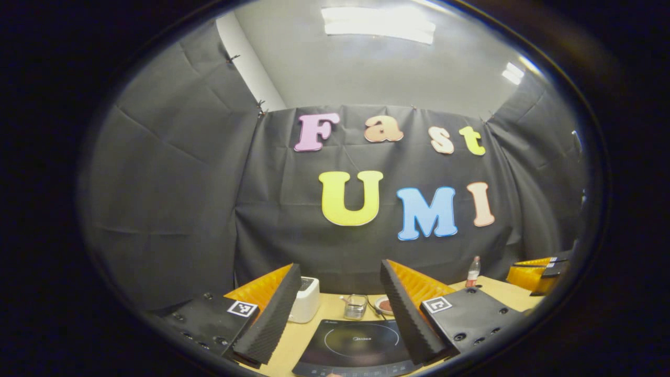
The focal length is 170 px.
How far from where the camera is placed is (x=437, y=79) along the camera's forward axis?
137.5 cm

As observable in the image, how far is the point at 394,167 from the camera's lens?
3.155 ft

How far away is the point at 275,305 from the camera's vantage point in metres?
0.074

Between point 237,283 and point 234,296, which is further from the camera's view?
point 237,283

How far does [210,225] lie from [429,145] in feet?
4.714

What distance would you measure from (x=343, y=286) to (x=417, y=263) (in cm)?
43.5

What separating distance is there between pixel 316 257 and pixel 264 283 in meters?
0.804

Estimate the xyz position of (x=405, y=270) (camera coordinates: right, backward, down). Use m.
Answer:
(0.059, -0.119, 0.077)

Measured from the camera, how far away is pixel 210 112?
633 mm

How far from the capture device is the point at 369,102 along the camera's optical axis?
2.197 meters

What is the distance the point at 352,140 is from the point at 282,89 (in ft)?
6.345

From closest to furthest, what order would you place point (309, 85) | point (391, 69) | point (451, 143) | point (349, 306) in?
point (349, 306) → point (451, 143) → point (391, 69) → point (309, 85)

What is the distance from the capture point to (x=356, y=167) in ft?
3.213

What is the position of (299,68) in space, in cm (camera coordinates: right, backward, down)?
(-48.6, -162.0, -186.0)

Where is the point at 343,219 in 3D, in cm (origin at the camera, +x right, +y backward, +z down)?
(4.4, -88.9, 17.6)

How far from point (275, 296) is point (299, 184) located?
2.980 ft

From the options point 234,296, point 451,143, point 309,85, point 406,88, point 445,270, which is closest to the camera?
point 234,296

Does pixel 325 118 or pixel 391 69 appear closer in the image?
pixel 325 118

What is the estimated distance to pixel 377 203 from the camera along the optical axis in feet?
2.956

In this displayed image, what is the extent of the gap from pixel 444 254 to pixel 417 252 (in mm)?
183

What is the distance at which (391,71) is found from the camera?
1.507 metres

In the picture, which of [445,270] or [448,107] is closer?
[445,270]

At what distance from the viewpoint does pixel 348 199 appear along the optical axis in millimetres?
923
